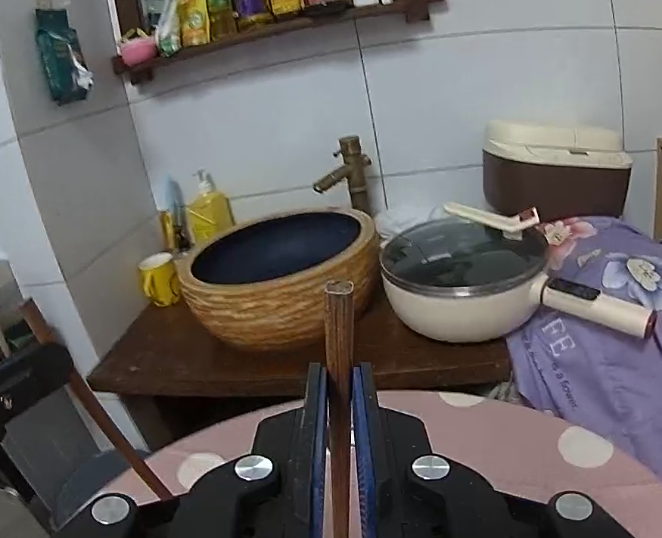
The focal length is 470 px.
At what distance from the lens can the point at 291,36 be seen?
36.69 inches

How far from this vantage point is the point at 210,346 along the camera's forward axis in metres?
0.86

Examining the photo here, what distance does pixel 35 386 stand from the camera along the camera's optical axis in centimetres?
14.0

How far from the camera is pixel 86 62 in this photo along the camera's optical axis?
878 mm

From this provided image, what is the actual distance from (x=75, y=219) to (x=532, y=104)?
3.313 feet

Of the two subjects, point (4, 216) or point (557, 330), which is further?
point (4, 216)

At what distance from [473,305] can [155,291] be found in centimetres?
73.4

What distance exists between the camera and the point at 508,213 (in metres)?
0.82

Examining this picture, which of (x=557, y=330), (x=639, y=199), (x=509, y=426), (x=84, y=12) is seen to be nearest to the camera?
(x=509, y=426)

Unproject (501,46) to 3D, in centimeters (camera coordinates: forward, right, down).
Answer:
(87.4, 36.9, -47.8)

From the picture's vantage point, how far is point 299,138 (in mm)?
1033

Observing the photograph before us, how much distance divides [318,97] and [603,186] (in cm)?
62.6

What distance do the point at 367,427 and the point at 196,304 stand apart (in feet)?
2.36

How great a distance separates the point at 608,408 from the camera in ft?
1.89

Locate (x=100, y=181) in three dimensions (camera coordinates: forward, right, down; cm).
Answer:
(94.0, -51.8, -19.4)

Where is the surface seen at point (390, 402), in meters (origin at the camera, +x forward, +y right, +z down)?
(0.632, 0.083, 0.187)

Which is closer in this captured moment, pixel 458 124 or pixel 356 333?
pixel 356 333

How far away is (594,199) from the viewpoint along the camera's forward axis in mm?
754

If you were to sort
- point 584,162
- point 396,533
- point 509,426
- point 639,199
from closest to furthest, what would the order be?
point 396,533, point 509,426, point 584,162, point 639,199

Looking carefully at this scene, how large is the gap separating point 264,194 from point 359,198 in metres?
0.25

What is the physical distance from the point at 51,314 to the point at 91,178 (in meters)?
0.30

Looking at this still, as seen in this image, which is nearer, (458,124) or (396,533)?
(396,533)

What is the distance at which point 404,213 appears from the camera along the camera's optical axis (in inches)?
41.75
